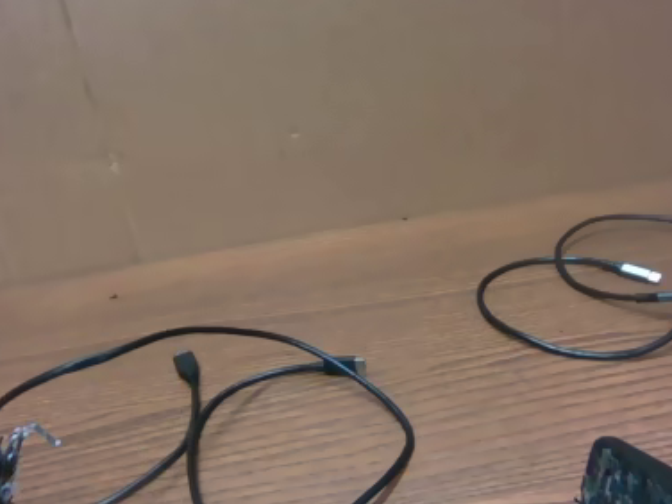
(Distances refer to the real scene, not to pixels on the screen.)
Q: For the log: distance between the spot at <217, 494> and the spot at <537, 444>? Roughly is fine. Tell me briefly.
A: Roughly 18 cm.
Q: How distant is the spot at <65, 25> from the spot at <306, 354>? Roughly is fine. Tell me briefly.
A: 39 cm or so.
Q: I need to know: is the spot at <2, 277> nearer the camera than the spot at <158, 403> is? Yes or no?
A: No
